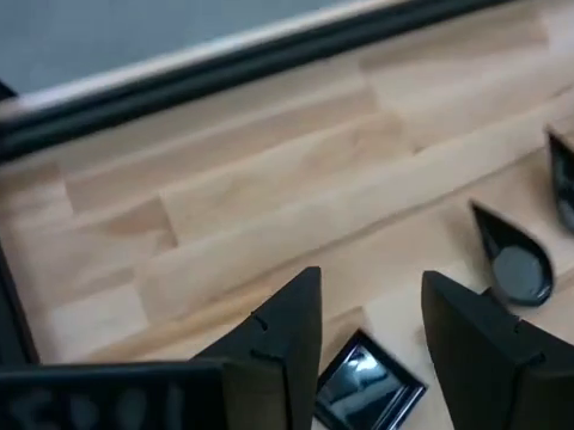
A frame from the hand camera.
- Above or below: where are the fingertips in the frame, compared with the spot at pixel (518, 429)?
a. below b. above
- b
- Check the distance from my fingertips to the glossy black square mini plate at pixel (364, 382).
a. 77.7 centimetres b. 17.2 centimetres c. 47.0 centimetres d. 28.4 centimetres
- b
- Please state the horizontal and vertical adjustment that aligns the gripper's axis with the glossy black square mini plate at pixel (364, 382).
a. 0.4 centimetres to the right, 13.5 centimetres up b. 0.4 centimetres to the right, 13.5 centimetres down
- b
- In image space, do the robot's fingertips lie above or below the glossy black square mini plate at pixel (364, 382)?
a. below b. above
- b
